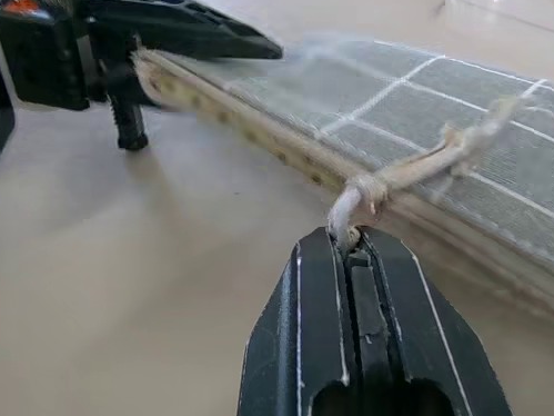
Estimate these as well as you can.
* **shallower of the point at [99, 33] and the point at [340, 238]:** The point at [340, 238]
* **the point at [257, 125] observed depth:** 14.4 cm
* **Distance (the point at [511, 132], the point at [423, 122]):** 2.7 cm
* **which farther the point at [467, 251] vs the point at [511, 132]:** The point at [511, 132]
